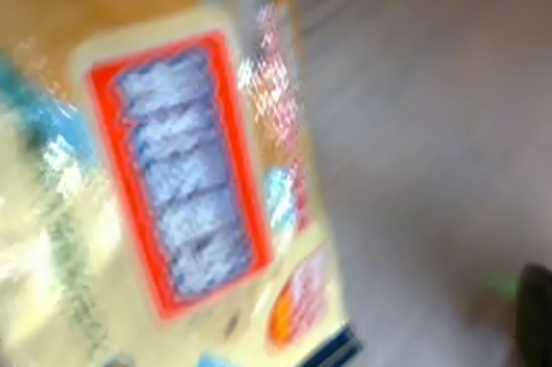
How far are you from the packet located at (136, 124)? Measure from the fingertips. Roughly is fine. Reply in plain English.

7cm in a straight line.

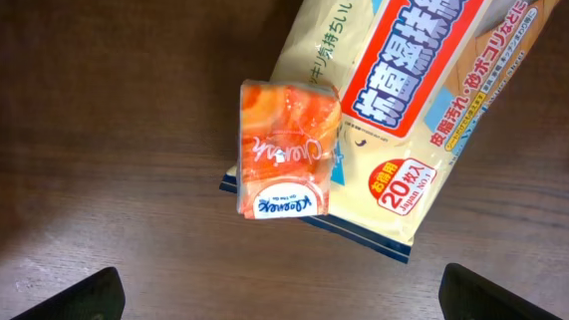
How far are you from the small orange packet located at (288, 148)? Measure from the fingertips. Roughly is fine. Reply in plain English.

9cm in a straight line.

